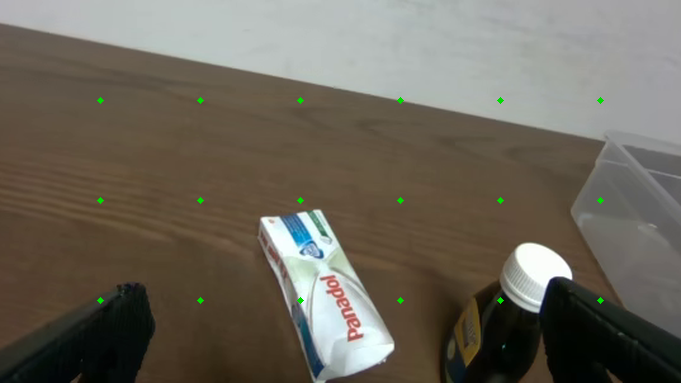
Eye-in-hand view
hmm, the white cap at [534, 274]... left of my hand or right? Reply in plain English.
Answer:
Hmm, right.
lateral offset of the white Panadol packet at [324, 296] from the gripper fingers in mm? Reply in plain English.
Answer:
I'd say 8 millimeters to the left.
